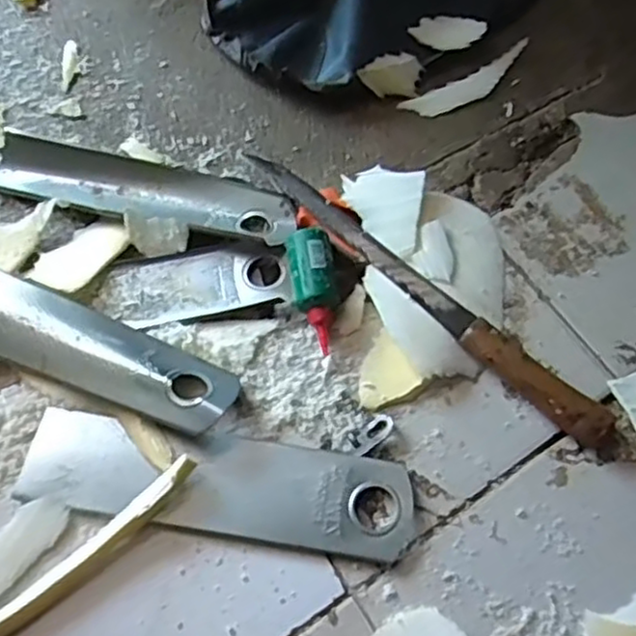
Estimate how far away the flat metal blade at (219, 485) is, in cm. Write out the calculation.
Endpoints: (27, 453), (416, 518)
True size ≈ 31.8 cm
Apparent size = √((416 - 27)² + (518 - 453)²) = 394 px
Focal length ≈ 710 px
Depth = focal length × true size / apparent size = 710 × 31.8 / 394 = 57.3 cm
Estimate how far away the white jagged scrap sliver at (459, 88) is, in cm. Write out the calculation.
Endpoints: (398, 108), (528, 41)
True size ≈ 17.5 cm
Apparent size = √((528 - 398)² + (108 - 41)²) = 146 px
Depth = focal length × true size / apparent size = 710 × 17.5 / 146 = 85.1 cm
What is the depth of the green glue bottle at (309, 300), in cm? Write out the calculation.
Endpoints: (305, 226), (325, 358)
True size ≈ 12.4 cm
Apparent size = √((325 - 305)² + (358 - 226)²) = 134 px
Depth = focal length × true size / apparent size = 710 × 12.4 / 134 = 65.7 cm
